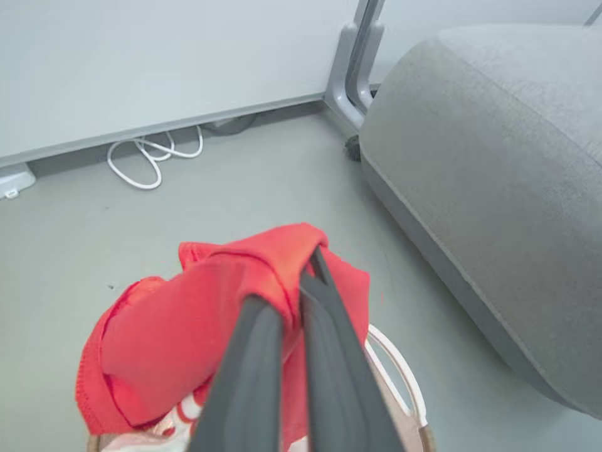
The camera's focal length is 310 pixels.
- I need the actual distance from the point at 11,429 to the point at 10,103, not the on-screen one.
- It comes to 45.7 cm.
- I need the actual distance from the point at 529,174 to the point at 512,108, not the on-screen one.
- It comes to 8.5 cm.
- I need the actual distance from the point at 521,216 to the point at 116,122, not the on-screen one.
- It comes to 66.1 cm.
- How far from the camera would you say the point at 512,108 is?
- That's 35.9 cm.
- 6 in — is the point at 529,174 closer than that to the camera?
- No.
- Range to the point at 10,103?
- 44.3 cm from the camera.
